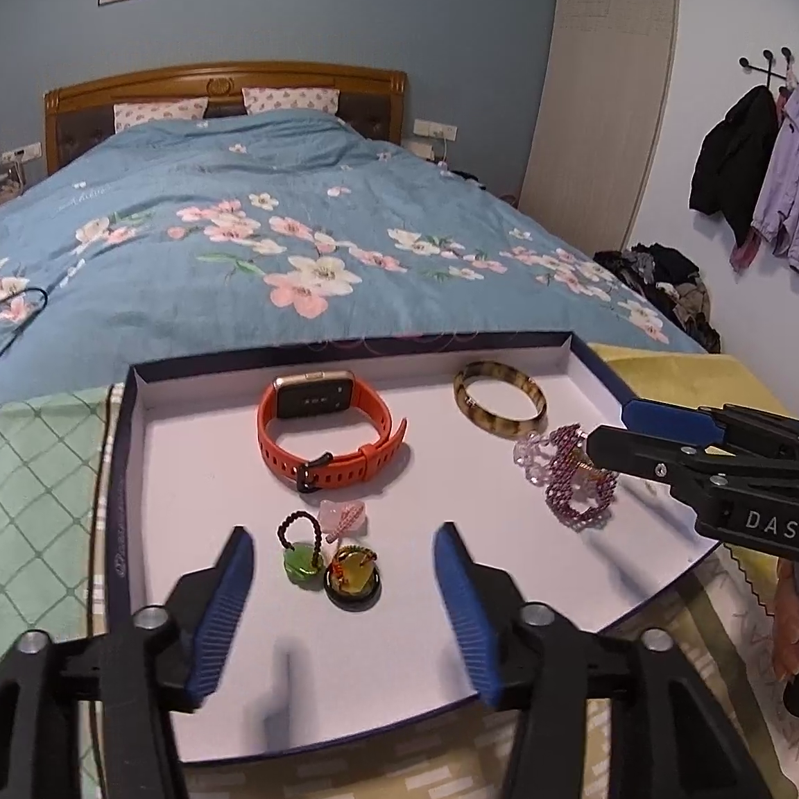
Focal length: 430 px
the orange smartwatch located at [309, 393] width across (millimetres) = 67
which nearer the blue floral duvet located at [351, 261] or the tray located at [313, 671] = tray
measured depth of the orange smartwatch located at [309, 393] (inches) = 8.6
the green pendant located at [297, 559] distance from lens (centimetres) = 16.1
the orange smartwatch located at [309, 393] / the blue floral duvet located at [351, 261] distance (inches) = 15.5
